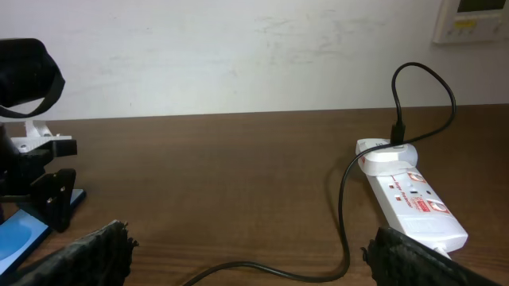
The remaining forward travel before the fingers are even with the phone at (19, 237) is 16.4 centimeters.
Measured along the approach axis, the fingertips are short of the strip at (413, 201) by 17.3 centimeters.
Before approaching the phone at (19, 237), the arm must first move 28.8 centimeters left and 16.6 centimeters down.
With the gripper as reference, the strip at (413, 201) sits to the right.
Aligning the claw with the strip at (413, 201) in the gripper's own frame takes 18.8 centimeters right and 11.6 centimeters down.
